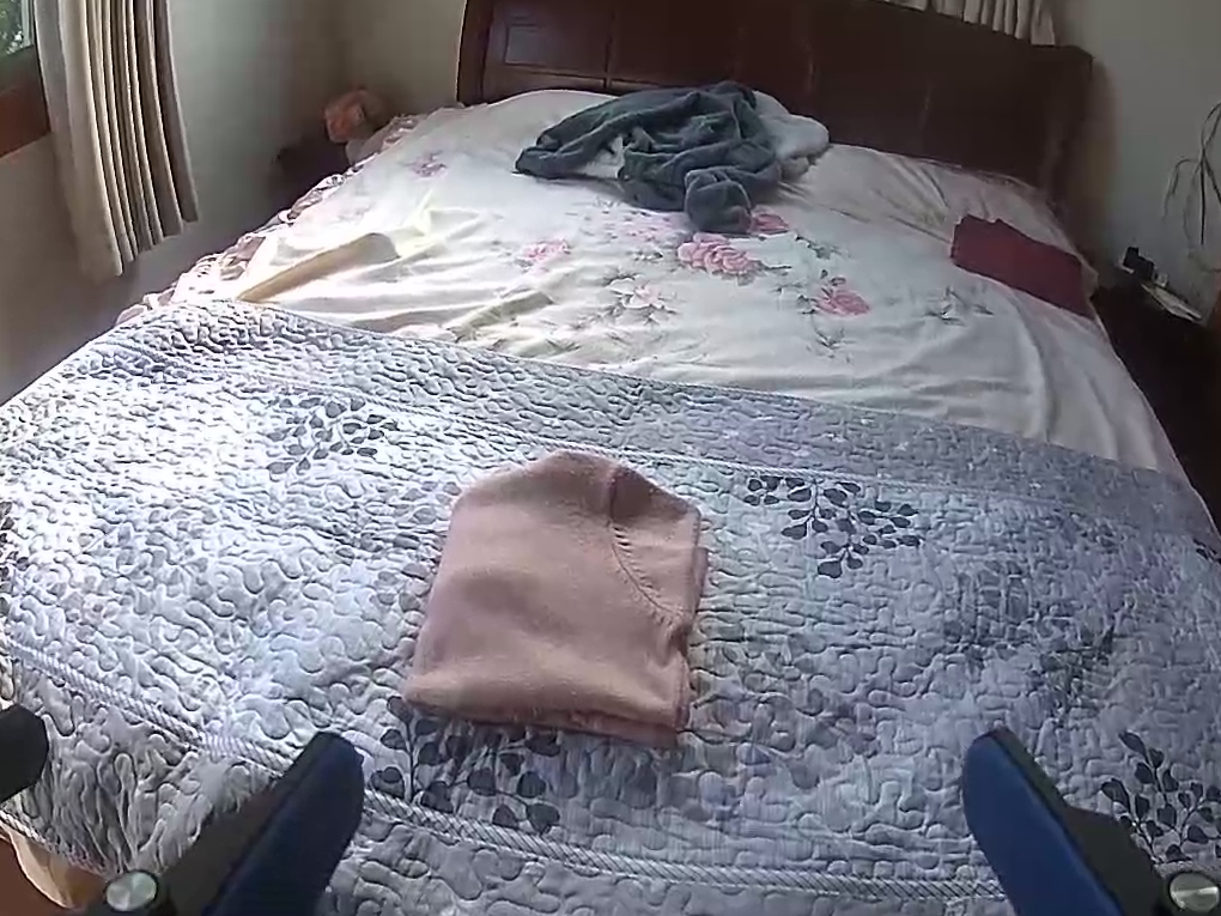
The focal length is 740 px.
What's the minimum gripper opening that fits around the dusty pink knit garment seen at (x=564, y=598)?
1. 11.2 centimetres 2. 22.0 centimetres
2. 22.0 centimetres
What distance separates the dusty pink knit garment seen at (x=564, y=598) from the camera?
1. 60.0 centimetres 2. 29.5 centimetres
1. 60.0 centimetres
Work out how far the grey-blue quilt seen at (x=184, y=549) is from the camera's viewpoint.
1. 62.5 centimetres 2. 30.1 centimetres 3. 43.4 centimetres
1. 62.5 centimetres
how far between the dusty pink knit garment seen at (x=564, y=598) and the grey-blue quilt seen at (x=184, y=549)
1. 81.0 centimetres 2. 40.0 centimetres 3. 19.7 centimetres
2. 40.0 centimetres
